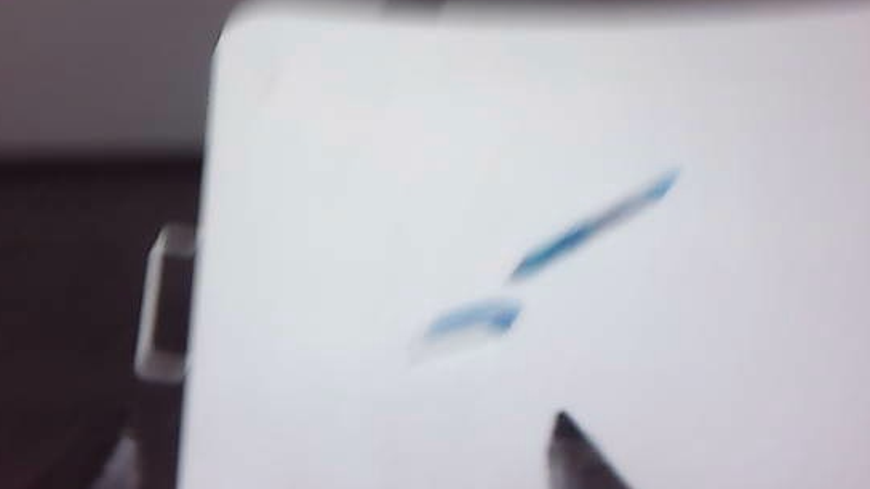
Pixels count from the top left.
Measured at the fingertips, my distance to the pen at 592,224 is 40.4 centimeters.
